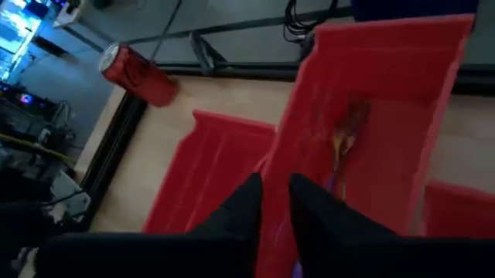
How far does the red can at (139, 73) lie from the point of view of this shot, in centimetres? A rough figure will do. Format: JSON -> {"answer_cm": 41}
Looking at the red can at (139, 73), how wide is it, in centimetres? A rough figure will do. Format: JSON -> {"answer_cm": 6}
